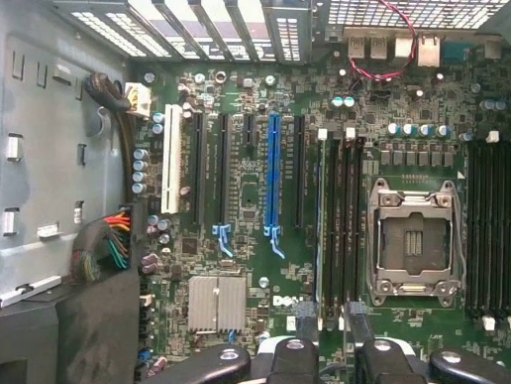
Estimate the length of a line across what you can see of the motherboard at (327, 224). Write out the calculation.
True size ~ 25.8 cm
Edges: (326, 364), (329, 52)
Apparent size = sqrt((329 - 326)**2 + (364 - 52)**2) = 312 px
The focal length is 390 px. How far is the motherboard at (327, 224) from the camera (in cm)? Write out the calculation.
Distance = focal length * true size / apparent size = 390 * 25.8 / 312 = 32.2 cm
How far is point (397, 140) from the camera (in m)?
0.33
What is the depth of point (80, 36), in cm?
25.5
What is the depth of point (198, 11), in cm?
22.7
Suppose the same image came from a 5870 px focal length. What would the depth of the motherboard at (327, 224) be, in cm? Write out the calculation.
Distance = focal length * true size / apparent size = 5870 * 25.8 / 312 = 485.4 cm
